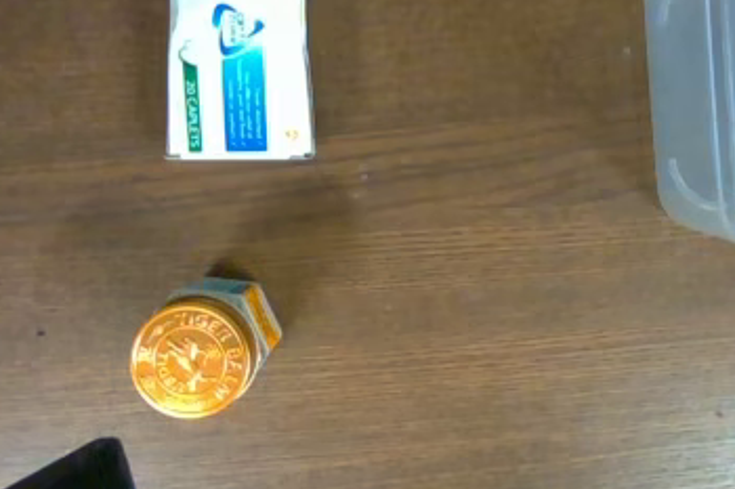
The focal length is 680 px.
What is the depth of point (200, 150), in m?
0.237
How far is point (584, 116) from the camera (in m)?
0.278
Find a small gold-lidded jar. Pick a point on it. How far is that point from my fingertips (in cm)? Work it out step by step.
Where the fingertips would meet: pixel (464, 473), depth: about 9.5 cm
Small gold-lidded jar: pixel (204, 345), depth: about 22.0 cm
Ahead = object depth - fingertip depth = 22.0 - 9.5 = 12.5 cm
Right of the fingertips: about -8.5 cm
Down from the fingertips: about 0.3 cm
Total distance = sqrt(ahead^2 + right^2 + down^2) = sqrt(12.5^2 + (-8.5)^2 + 0.3^2) = 15.1 cm
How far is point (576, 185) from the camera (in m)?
0.280
